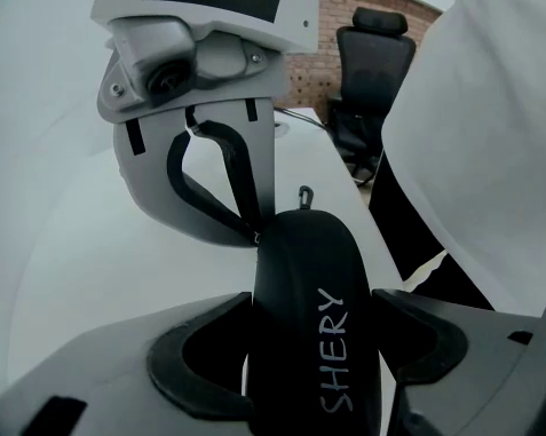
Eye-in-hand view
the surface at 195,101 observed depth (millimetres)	73
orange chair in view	no
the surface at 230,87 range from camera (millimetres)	77
